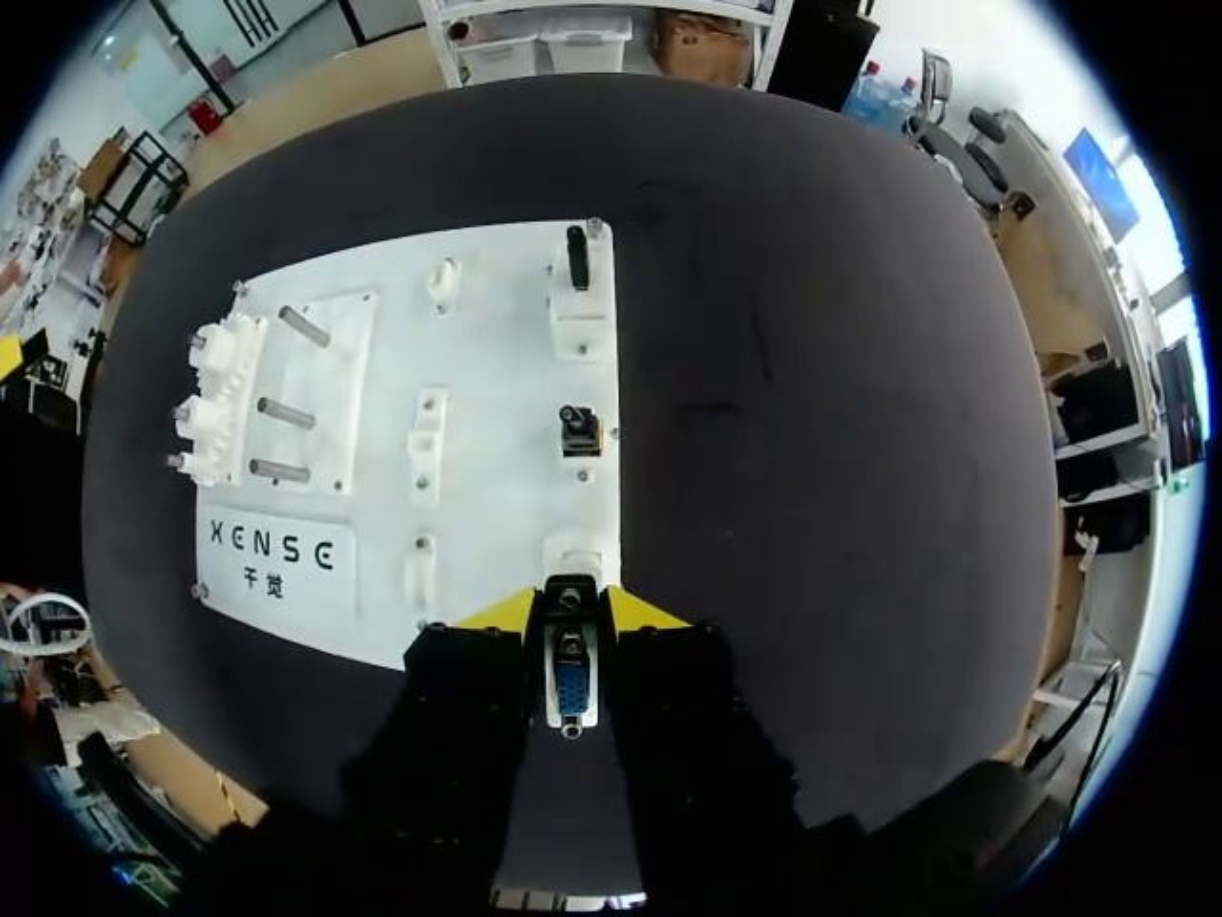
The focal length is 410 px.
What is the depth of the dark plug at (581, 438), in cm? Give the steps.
Real size ≈ 2.1 cm
Endpoints: (581, 407), (581, 457)
Size in the image = 457 − 407 = 50 px
Depth = focal length × real size / size in the image = 410 × 2.1 / 50 = 17.2 cm
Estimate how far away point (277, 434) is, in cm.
19.1
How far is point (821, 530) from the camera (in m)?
0.19
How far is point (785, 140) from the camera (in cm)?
24.3
